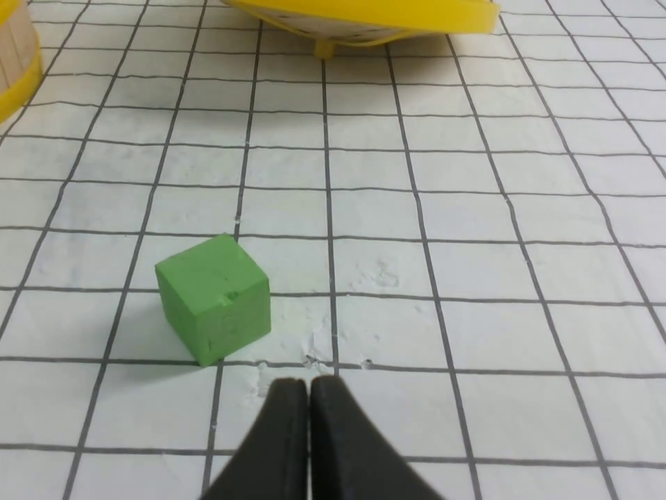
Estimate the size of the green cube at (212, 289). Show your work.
Actual size ≈ 4.7 cm
Endpoints: (190, 248), (243, 346)
Apparent size = √((243 - 190)² + (346 - 248)²) = 111 px
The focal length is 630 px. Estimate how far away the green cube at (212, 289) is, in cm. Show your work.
Distance = focal length × actual size / apparent size = 630 × 4.7 / 111 = 26.7 cm
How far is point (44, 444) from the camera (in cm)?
23.6
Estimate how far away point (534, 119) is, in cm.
40.1
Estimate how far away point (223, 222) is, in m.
0.328
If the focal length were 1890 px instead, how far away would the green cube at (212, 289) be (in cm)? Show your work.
Distance = focal length × actual size / apparent size = 1890 × 4.7 / 111 = 80.0 cm
